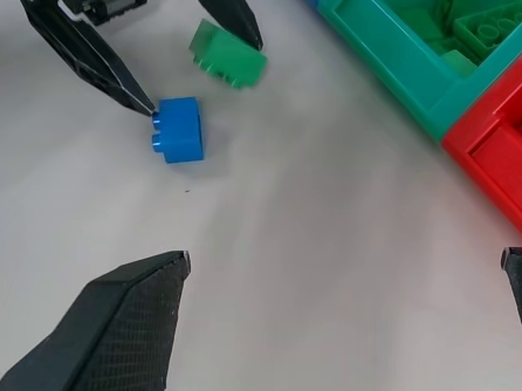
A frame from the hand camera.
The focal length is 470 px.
The green block at 222,56 is approximately 2.5 cm in width.
A ruler laid along the green block at 222,56 would read about 4.3 cm.
